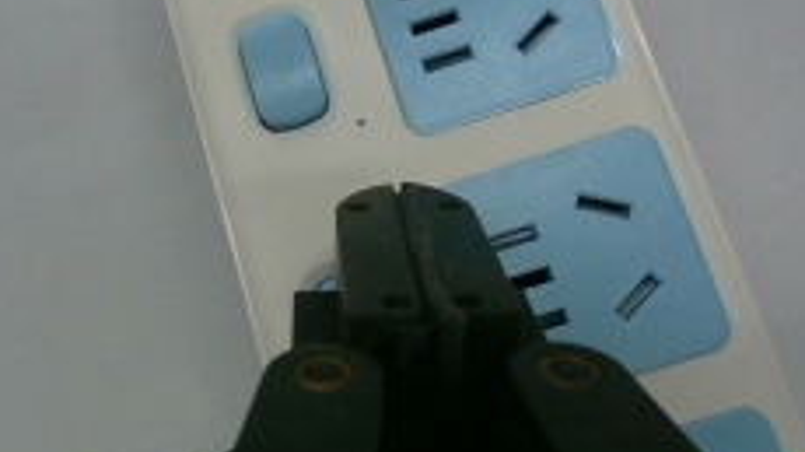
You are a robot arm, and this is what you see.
If only the left half of the picture were kept, would the blue switch @ (278, 47) be cropped out?
Answer: No.
After swapping the power strip @ (411, 43) with the blue switch @ (278, 47), is the blue switch @ (278, 47) on the right or left side of the power strip @ (411, 43), as seen by the camera?
Answer: Right.
